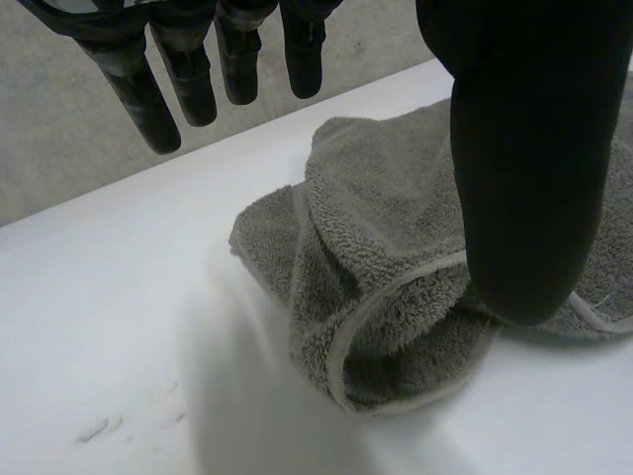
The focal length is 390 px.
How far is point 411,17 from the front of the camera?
2.577ft

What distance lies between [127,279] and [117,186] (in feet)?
0.967

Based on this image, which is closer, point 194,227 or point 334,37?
point 194,227

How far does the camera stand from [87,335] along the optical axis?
1.233 ft

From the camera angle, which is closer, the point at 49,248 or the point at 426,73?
the point at 49,248

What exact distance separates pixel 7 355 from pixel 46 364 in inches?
2.24

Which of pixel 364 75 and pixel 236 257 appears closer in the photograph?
pixel 236 257

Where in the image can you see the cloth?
(376,228)

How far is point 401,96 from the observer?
0.722 m

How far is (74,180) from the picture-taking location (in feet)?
2.198

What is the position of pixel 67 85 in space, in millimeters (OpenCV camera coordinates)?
(-397, -247, 612)

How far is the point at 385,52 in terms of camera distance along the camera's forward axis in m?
0.794

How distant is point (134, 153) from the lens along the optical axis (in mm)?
689

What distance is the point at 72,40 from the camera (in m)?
0.592

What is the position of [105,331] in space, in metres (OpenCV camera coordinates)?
(-0.207, 0.088, 0.377)

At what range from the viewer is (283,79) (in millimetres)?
736

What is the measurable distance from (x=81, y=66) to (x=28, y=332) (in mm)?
434

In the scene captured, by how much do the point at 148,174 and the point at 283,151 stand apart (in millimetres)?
246
